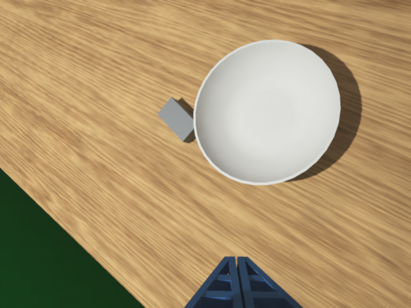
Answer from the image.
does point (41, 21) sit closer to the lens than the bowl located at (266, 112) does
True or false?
False
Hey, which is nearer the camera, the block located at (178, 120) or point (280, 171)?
Point (280, 171)
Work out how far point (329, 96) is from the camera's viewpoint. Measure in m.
Around 0.304 m
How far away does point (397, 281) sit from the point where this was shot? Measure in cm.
Around 28.6 cm
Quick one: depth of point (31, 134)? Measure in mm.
Around 560 mm
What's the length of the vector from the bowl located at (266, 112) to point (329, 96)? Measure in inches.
Around 3.1 in
